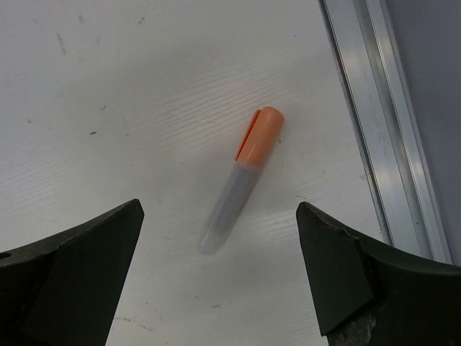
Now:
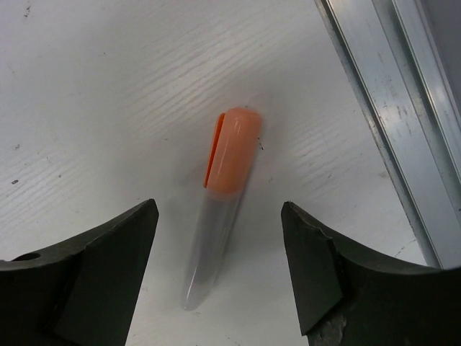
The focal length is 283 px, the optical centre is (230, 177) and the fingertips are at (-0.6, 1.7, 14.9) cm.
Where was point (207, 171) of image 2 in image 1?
[240, 147]
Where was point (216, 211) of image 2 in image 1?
[242, 177]
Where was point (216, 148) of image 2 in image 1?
[250, 133]
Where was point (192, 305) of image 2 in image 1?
[206, 251]
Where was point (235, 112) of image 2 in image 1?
[269, 109]
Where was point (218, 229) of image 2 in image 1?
[240, 192]
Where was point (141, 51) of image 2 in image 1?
[211, 59]
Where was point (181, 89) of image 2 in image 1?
[232, 90]
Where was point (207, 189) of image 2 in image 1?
[237, 161]
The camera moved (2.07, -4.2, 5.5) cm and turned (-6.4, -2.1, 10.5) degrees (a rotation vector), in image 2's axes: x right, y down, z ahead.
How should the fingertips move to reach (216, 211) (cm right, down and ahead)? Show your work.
Same point in image 1: (242, 177)
Lens distortion: small
Without the rotation = (242, 177) rotated by (6.4, 2.1, -10.5) degrees = (249, 142)
Parallax in y = 142 - 211 = -69 px
Pixels from centre = 142 - 177 = -35 px
Depth = (focal length × move down - pixels from centre × move ahead) / parallax = (283 × (-4.2) - (-35) × 5.5) / (-69) = (-1188.6 - (-192.5)) / (-69) = -996.1 / (-69) = 14.4 cm
Right of the camera = (x - centre x) × depth / focal length = (216 - 230) × 14.4 / 283 = -0.7 cm
Down from the camera = (y - centre y) × depth / focal length = (211 - 177) × 14.4 / 283 = 1.7 cm
Offset = (right, down, depth) - fingertips = (-0.7, 1.7, 14.4) - (-0.6, 1.7, 14.9) = (-0.1, 0.0, -0.5) cm
Is that point where the fingertips would close? yes
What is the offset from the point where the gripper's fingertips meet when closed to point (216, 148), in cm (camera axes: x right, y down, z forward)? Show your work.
Same point in image 1: (250, 133)
Lens distortion: small
Without the rotation = (250, 133) rotated by (6.4, 2.1, -10.5) degrees = (249, 96)
Parallax in y = 96 - 148 = -52 px
Pixels from centre = 96 - 177 = -81 px
Depth = (focal length × move down - pixels from centre × move ahead) / parallax = (283 × (-4.2) - (-81) × 5.5) / (-52) = (-1188.6 - (-445.5)) / (-52) = -743.1 / (-52) = 14.3 cm
Right of the camera = (x - centre x) × depth / focal length = (216 - 230) × 14.3 / 283 = -0.7 cm
Down from the camera = (y - centre y) × depth / focal length = (148 - 177) × 14.3 / 283 = -1.5 cm
Offset = (right, down, depth) - fingertips = (-0.7, -1.5, 14.3) - (-0.6, 1.7, 14.9) = (-0.1, -3.2, -0.6) cm
Is that point where the fingertips would close? no
